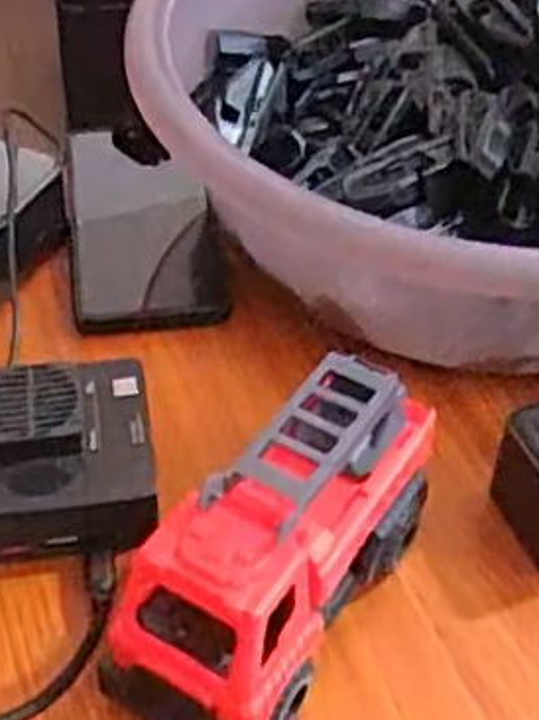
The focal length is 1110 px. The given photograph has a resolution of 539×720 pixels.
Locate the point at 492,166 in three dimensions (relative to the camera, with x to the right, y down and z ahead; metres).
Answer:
(0.102, -0.088, 0.494)

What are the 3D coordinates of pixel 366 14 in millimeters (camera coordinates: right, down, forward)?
(58, -207, 647)

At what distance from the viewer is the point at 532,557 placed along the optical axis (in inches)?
18.32

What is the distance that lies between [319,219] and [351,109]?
165mm

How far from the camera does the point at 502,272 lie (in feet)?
1.363

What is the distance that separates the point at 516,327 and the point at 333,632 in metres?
0.149

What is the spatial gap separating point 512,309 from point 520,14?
19.2 cm

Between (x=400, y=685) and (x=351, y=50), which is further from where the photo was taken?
(x=351, y=50)

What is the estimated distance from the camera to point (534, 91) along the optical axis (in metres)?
0.531

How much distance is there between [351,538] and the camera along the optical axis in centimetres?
40.4

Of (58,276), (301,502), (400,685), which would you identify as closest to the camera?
(301,502)

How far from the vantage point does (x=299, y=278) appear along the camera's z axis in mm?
501

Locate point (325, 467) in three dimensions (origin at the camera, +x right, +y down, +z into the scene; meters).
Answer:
(0.019, 0.036, 0.384)

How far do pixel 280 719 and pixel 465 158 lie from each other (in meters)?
0.254

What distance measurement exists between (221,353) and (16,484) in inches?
5.63

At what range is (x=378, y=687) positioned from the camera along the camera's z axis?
0.418 metres

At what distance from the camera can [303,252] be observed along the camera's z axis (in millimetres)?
478

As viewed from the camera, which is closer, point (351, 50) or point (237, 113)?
point (237, 113)

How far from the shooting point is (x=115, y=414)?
47.1 cm

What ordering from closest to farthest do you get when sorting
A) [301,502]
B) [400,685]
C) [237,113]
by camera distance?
1. [301,502]
2. [400,685]
3. [237,113]

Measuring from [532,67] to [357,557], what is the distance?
0.273 m

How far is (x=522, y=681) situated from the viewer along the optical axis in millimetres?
423

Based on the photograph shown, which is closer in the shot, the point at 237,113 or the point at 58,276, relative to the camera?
the point at 237,113
